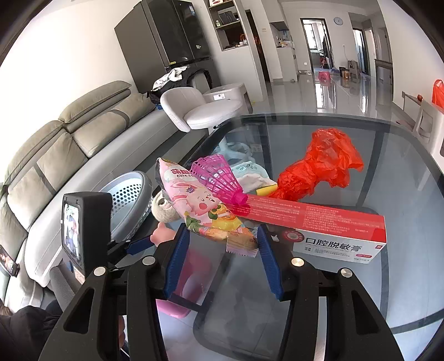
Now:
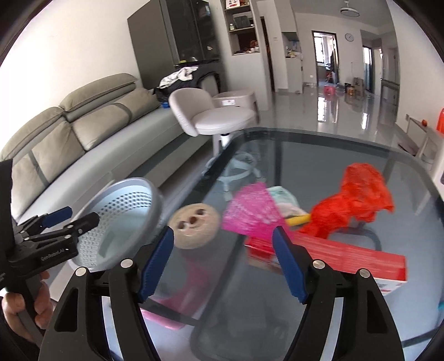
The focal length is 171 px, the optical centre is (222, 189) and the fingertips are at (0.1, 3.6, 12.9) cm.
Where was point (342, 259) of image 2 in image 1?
[300, 217]
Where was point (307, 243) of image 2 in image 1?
[264, 203]
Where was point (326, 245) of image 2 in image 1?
[282, 205]
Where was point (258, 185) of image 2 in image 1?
[213, 157]
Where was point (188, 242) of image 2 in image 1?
[166, 214]
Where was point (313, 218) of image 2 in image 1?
[278, 185]
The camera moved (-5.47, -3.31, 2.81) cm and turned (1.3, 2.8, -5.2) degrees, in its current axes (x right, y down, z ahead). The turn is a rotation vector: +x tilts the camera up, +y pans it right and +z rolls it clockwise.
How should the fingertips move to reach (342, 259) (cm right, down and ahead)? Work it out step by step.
In image 1: (300, 217)
Lens distortion: too large to triangulate
Depth by eye ≈ 13.1 cm
Right of the camera ≈ 12.1 cm
Down from the camera ≈ 7.1 cm
From the fingertips = (right, down, depth) - fingertips = (12.1, 7.1, 13.1) - (0.1, 3.6, 12.9) = (12.0, 3.5, 0.2) cm
Would closing now pinch that exact spot? no
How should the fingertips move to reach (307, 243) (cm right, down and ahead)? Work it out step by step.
In image 1: (264, 203)
Lens distortion: too large to triangulate
Depth by eye ≈ 15.6 cm
Right of the camera ≈ 8.8 cm
Down from the camera ≈ 5.6 cm
From the fingertips = (right, down, depth) - fingertips = (8.8, 5.6, 15.6) - (0.1, 3.6, 12.9) = (8.7, 2.0, 2.7) cm
Would closing now pinch that exact spot? no
